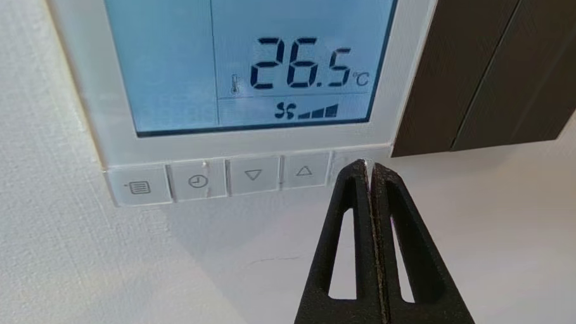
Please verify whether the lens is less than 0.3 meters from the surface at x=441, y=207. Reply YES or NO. YES
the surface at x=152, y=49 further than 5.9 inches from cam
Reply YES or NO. NO
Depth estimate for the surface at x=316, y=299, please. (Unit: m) 0.083 meters
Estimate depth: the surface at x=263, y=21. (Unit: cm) 9.8 centimeters
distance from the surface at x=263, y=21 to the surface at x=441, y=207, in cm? 13.3 centimeters
